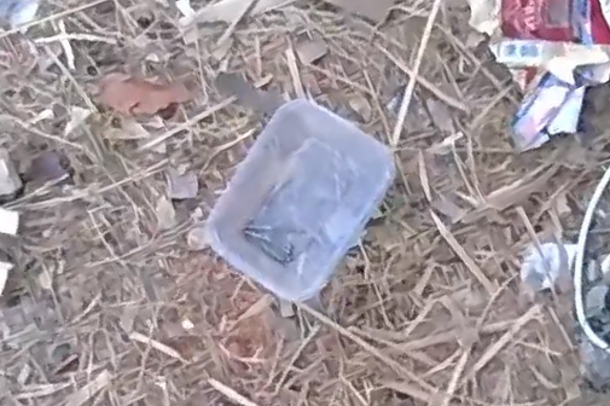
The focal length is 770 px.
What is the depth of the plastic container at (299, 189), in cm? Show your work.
Edges: (351, 121), (251, 281)
Actual size: about 11.9 cm
Size in the image = sqrt((351 - 251)^2 + (281 - 121)^2) = 189 px
Depth = focal length * actual size / size in the image = 770 * 11.9 / 189 = 48.5 cm
